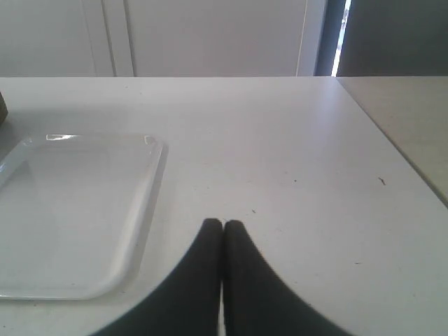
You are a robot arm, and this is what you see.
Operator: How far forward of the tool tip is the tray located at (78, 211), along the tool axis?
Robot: 0.231 m ahead.
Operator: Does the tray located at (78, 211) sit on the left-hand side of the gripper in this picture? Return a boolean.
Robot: True
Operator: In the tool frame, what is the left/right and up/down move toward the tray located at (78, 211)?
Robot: You'd move 0.154 m left and 0.117 m down.
